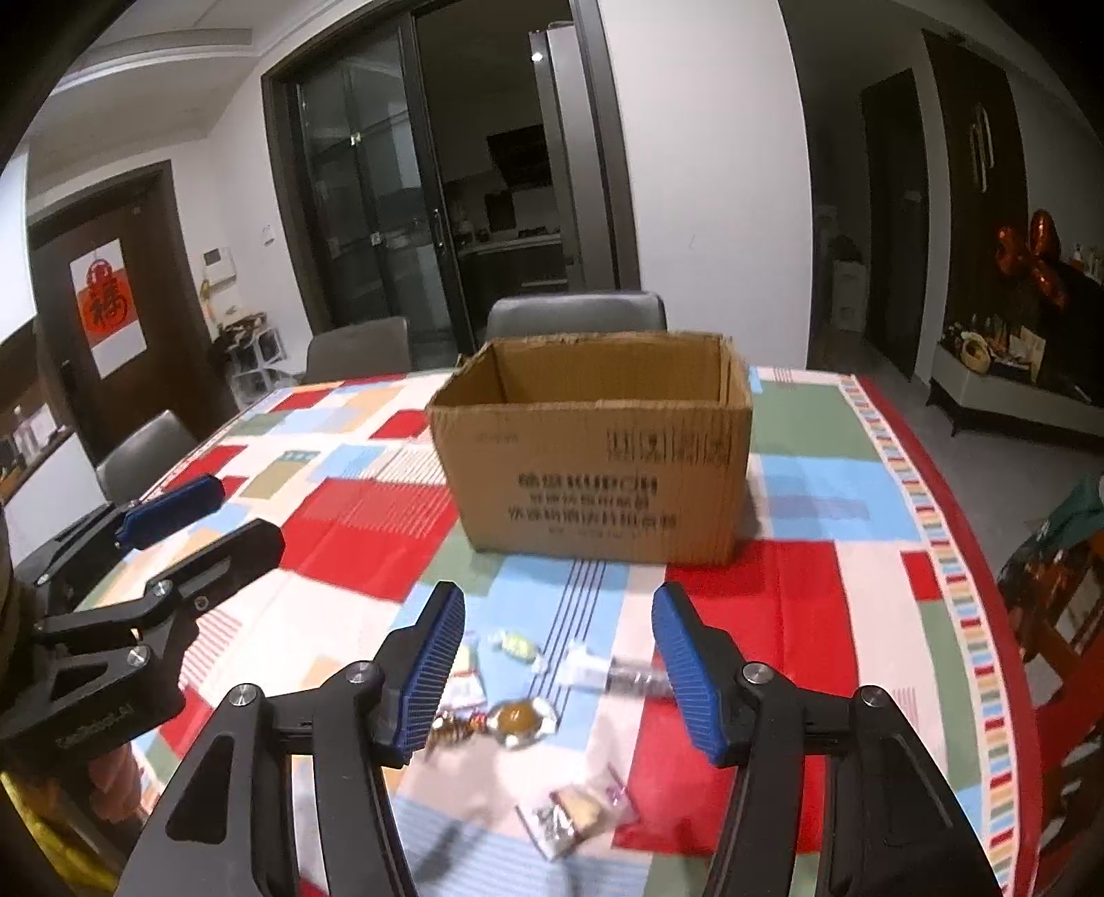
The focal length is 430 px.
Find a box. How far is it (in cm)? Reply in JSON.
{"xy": [607, 446], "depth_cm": 28.2}
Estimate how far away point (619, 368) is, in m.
0.395
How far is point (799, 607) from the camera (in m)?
0.284
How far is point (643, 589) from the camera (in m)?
0.330
